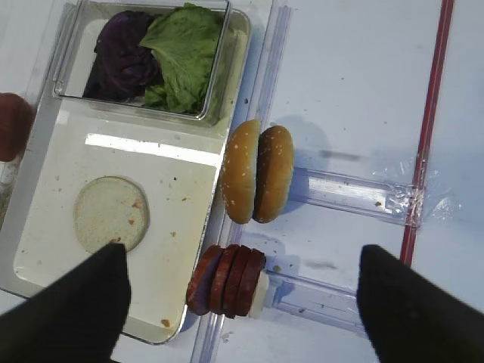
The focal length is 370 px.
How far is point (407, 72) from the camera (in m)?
0.378
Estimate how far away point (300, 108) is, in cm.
40.1
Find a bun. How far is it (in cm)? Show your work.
Pixel: (276, 149)
Endpoints: (271, 221), (278, 125)
Apparent span = sqrt((278 - 271)^2 + (221 - 125)^2) = 96 px
Real span: about 8.6 cm
Depth = focal length * real span / apparent span = 370 * 8.6 / 96 = 33.1 cm
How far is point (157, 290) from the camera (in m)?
0.402
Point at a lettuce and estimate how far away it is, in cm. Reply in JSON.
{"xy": [182, 38], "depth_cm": 42.0}
